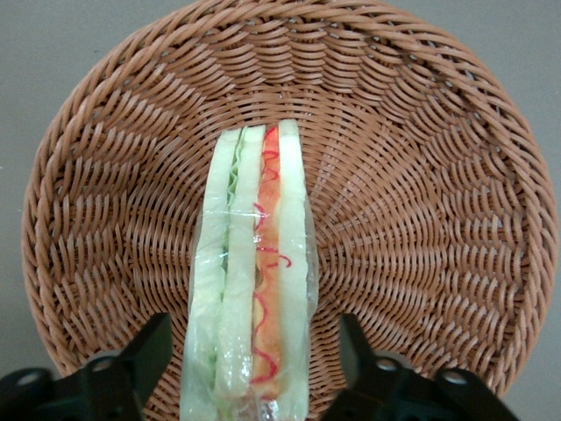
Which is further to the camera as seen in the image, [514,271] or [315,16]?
[514,271]

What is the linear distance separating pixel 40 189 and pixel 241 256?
0.118 m

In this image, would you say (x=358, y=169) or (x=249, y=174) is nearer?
(x=249, y=174)

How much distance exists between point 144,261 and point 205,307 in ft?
0.367

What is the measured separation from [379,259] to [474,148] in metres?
0.088

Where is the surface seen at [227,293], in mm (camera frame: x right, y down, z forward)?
(-23, 32, 139)

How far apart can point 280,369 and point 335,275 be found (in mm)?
112

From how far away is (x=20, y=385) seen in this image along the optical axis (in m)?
0.097

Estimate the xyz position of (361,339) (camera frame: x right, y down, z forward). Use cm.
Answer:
(2.9, 4.6, 12.6)

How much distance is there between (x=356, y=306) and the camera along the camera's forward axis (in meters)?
0.236

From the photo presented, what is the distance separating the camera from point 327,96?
21.0 centimetres

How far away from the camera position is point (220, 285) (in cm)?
14.2

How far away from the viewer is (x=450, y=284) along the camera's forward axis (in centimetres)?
22.9

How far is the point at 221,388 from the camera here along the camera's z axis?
121mm

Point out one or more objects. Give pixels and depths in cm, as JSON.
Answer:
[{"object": "basket", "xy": [421, 175], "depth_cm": 21.7}, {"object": "sandwich", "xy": [254, 289], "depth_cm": 14.0}]

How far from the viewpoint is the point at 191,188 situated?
0.221 metres

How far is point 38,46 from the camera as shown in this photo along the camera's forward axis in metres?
0.216

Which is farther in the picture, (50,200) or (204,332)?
(50,200)
